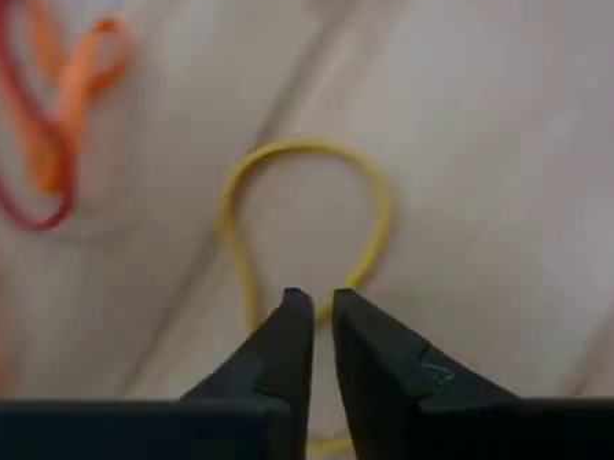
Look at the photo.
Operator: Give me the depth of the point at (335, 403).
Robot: Roughly 12.1 cm from the viewpoint.
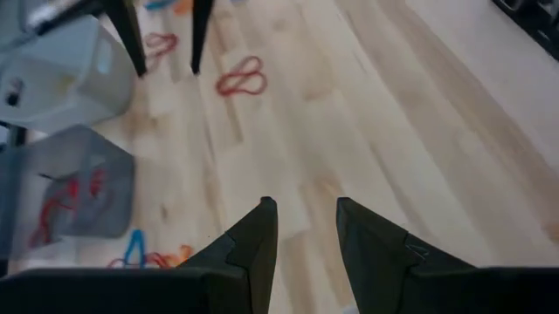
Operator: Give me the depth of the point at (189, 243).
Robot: Roughly 32.8 cm from the viewpoint.
